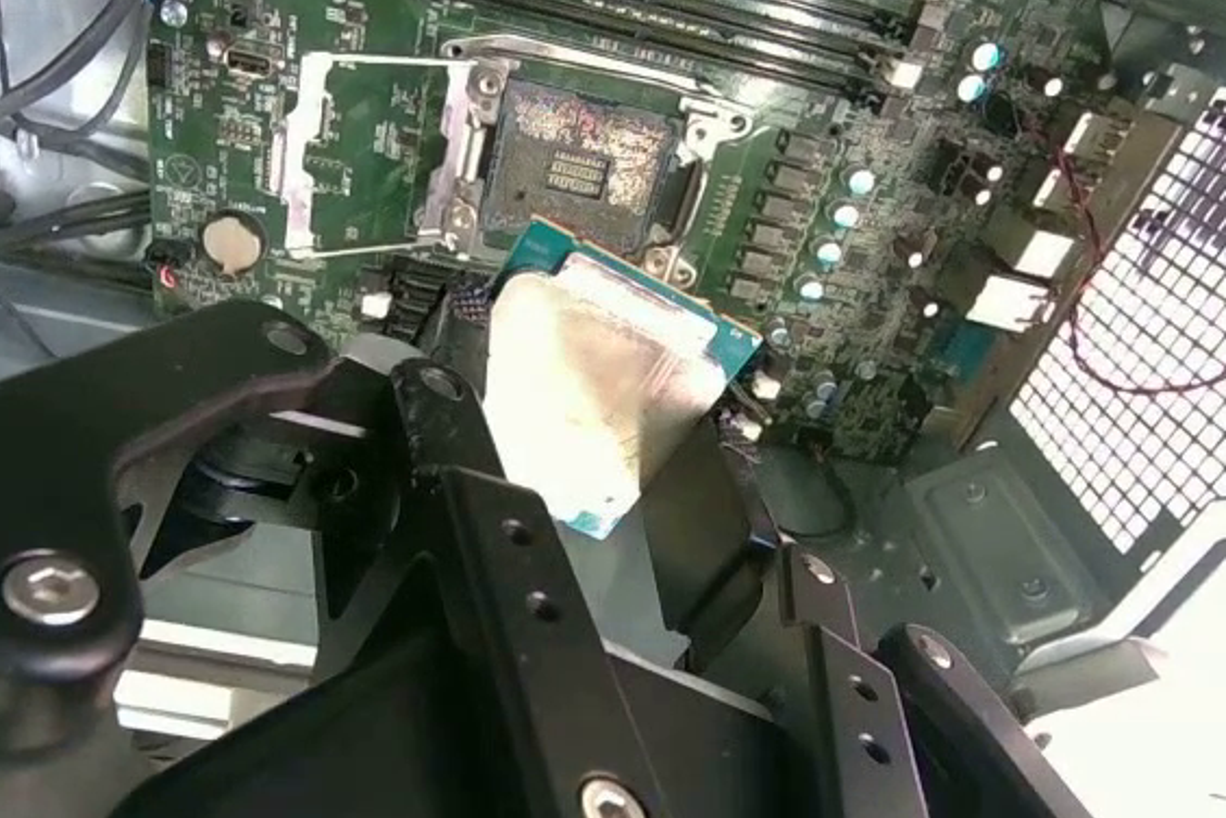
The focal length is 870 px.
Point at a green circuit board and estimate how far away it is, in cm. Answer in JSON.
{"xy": [324, 57], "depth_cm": 23.1}
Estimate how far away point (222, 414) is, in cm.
8.9
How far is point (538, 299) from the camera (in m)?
0.137
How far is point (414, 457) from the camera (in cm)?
9.6
